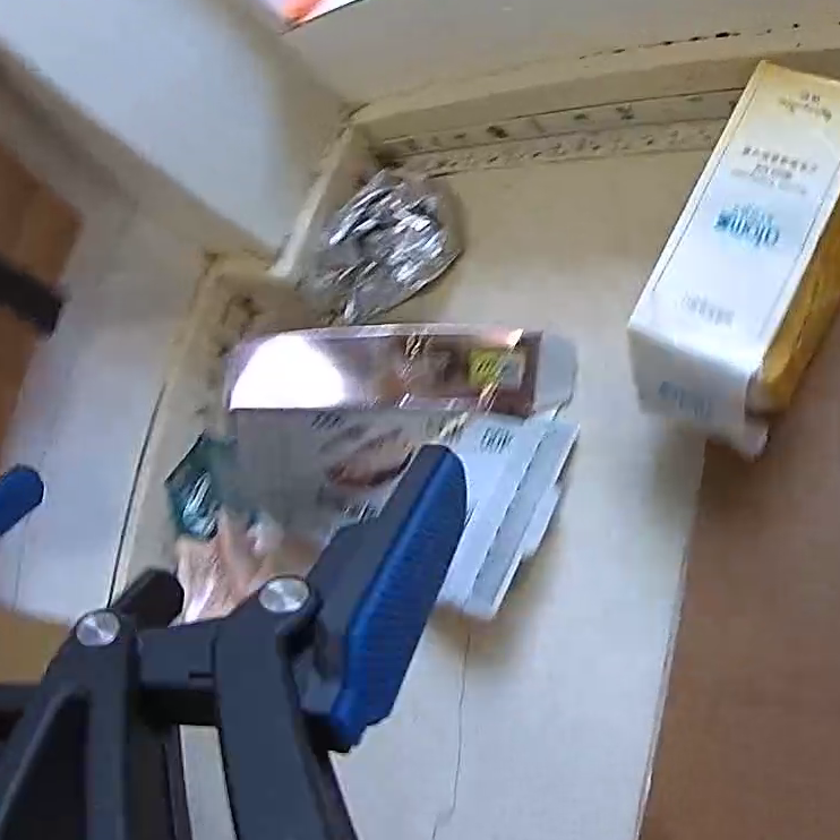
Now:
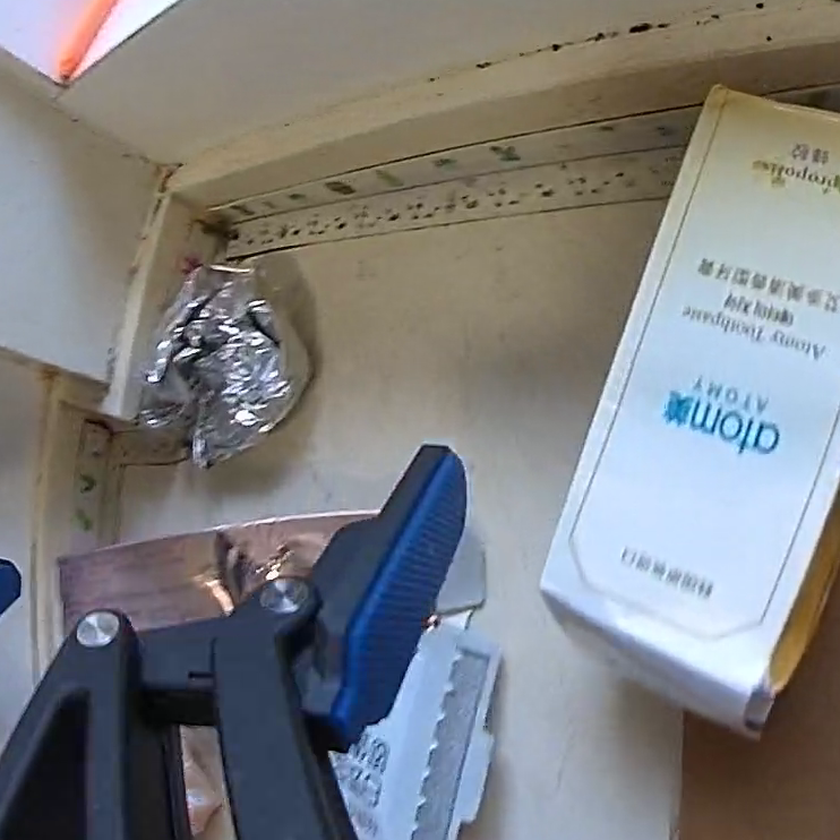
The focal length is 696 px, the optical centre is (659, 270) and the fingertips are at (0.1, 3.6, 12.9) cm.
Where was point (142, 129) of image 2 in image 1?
[341, 74]
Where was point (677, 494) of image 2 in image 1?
[718, 268]
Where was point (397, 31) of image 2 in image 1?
[564, 21]
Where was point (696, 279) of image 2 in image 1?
[740, 157]
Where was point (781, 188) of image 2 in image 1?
[792, 114]
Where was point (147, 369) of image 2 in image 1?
[324, 239]
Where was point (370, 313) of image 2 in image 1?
[509, 215]
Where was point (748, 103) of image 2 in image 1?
[778, 71]
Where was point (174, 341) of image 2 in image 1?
[355, 217]
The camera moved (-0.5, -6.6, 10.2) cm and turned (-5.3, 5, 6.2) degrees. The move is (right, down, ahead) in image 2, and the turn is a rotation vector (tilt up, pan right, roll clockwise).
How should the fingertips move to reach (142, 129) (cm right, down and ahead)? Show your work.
Same point in image 1: (341, 74)
Lens distortion: significant, but it mostly cancels in the depth
With the camera's turn undone = (341, 74) rotated by (5.3, -5, -6.2) degrees = (229, 34)
Shift in y = 34 - 129 = -95 px
Pixels from centre = 34 - 270 = -236 px
Depth = (focal length * move down - pixels from centre * move ahead) / shift = (696 * (-6.6) - (-236) * 10.2) / (-95) = (-4593.6 - (-2407.2)) / (-95) = -2186.4 / (-95) = 23.0 cm
Right of the camera ~ -21.9 cm
Down from the camera ~ -6.0 cm
Offset = (right, down, depth) - fingertips = (-21.9, -6.0, 23.0) - (0.1, 3.6, 12.9) = (-22.0, -9.6, 10.1) cm
Is that point where the fingertips would close? no
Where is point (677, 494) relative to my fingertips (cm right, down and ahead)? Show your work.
Same point in image 1: (718, 268)
Lens distortion: small
With the camera's turn undone = (718, 268) rotated by (5.3, -5, -6.2) degrees = (653, 201)
Shift in y = 201 - 494 = -293 px
Pixels from centre = 201 - 270 = -69 px
Depth = (focal length * move down - pixels from centre * move ahead) / shift = (696 * (-6.6) - (-69) * 10.2) / (-293) = (-4593.6 - (-703.8)) / (-293) = -3889.8 / (-293) = 13.3 cm
Right of the camera = (x - centre x) * depth / focal length = (677 - 659) * 13.3 / 696 = 0.3 cm
Down from the camera = (y - centre y) * depth / focal length = (494 - 270) * 13.3 / 696 = 4.3 cm
Offset = (right, down, depth) - fingertips = (0.3, 4.3, 13.3) - (0.1, 3.6, 12.9) = (0.2, 0.7, 0.4) cm
Is that point where the fingertips would close? yes
